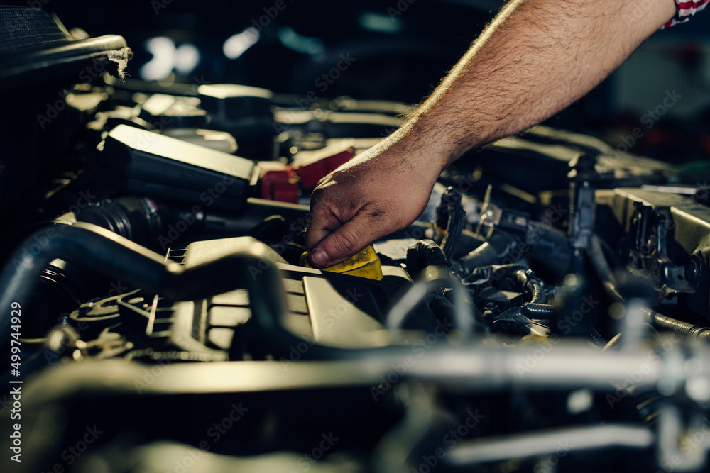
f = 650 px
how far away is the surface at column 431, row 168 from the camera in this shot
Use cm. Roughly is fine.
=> The surface at column 431, row 168 sits about 62 centimetres away.
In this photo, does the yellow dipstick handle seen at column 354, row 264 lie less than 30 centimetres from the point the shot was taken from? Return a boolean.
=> false
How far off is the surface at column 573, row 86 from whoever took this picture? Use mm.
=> The depth is 640 millimetres.
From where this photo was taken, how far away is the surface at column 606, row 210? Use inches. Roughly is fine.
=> Somewhere near 29 inches.
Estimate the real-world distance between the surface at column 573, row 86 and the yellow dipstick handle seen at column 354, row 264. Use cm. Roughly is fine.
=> I get 29 centimetres.
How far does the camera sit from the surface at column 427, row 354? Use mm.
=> It's 386 millimetres away.
